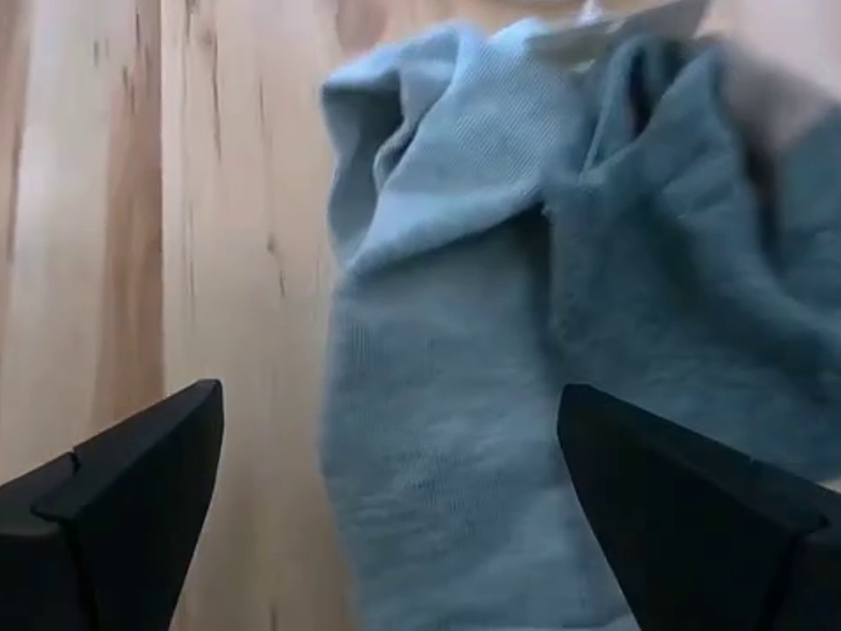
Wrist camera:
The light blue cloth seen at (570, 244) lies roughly 62 mm from the fingertips.
